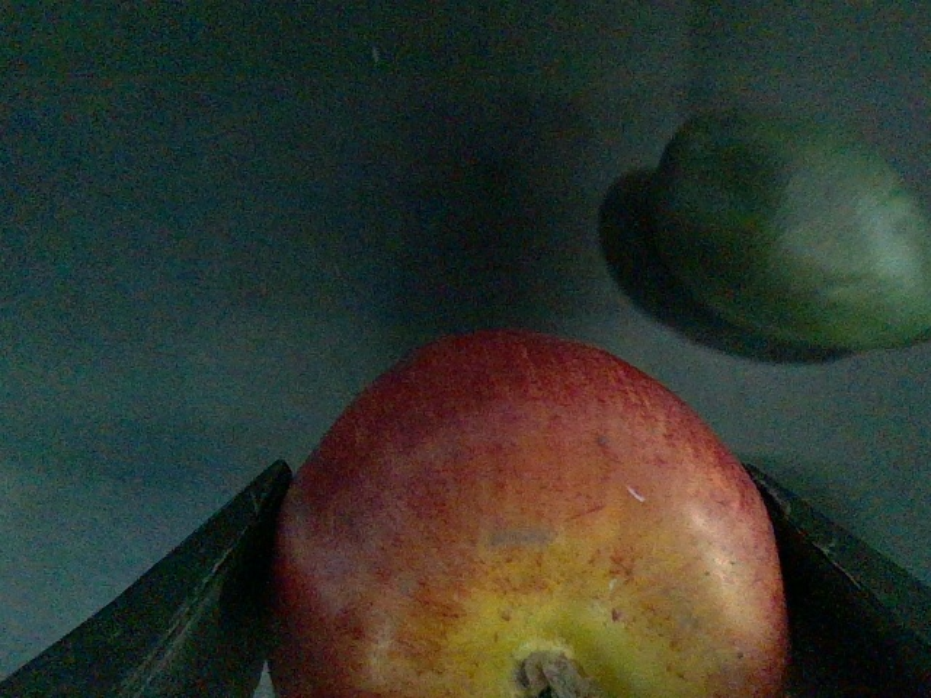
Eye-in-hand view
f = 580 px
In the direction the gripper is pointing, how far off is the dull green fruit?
0.084 metres
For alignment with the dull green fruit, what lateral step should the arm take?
right 0.085 metres
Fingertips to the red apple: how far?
0.036 metres
